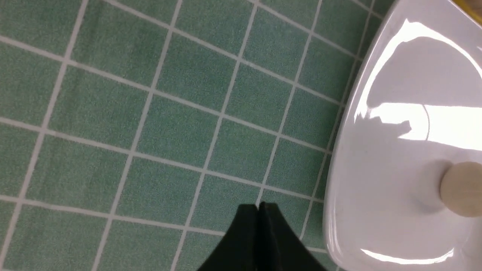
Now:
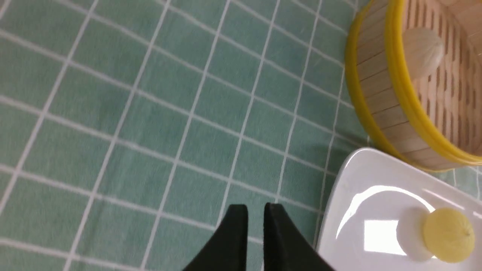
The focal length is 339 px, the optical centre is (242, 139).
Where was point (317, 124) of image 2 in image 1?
out of view
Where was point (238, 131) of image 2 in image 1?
out of view
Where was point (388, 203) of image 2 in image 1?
[434, 59]
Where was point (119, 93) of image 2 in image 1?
out of view
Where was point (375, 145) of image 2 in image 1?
out of view
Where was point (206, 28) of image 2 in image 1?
out of view
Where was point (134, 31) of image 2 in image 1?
out of view
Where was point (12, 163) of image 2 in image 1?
out of view
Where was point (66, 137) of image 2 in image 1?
out of view
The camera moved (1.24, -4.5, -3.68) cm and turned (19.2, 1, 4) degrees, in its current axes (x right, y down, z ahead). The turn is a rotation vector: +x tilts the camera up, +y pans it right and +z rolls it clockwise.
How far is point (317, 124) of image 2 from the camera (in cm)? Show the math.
Match in image 1: out of view, so can't triangulate
Depth by eye: about 34.3 cm
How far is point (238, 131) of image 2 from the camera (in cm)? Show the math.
Match in image 1: out of view, so can't triangulate
Depth by eye: about 29.8 cm
